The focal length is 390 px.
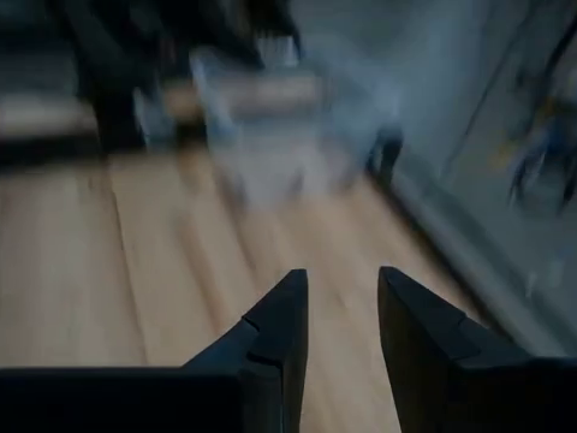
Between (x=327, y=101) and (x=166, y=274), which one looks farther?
(x=327, y=101)

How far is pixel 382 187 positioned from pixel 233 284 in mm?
299

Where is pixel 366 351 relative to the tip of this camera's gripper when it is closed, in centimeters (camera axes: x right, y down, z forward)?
(7.5, 13.5, 33.2)

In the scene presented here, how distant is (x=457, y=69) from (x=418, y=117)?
94.0 centimetres

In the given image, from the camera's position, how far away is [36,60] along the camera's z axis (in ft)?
2.428

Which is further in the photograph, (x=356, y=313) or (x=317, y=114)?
(x=317, y=114)

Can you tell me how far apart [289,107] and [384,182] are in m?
0.241

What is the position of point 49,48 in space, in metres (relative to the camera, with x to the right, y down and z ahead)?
(-0.456, -0.320, 0.751)

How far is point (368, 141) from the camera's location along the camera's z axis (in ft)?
1.821

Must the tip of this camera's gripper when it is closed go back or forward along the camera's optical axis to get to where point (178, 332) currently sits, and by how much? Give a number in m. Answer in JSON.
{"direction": "forward", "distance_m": 0.317}

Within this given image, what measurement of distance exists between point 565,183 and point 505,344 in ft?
8.561

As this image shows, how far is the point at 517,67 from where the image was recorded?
10.581 feet

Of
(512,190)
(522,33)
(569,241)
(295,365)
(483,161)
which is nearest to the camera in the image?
(295,365)

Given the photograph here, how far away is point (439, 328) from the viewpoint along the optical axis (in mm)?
69

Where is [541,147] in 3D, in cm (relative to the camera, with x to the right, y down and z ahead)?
(153.3, -41.9, 231.1)

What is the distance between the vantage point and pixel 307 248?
53.1cm

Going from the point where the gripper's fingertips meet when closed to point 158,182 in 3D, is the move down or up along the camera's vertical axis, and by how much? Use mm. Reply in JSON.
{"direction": "up", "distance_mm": 69}

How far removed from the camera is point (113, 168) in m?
0.583

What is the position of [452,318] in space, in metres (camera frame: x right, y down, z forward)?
(0.031, 0.019, 0.074)

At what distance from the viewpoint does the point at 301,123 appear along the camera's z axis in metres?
0.715

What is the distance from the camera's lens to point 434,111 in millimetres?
2586

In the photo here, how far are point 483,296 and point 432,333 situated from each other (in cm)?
49.1

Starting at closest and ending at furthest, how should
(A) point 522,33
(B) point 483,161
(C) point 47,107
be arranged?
(C) point 47,107
(B) point 483,161
(A) point 522,33

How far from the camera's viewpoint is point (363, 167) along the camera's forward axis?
2.076 feet

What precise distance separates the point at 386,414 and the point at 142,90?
1.658 ft

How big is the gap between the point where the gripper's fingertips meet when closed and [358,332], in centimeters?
37.2

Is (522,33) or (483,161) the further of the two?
(522,33)
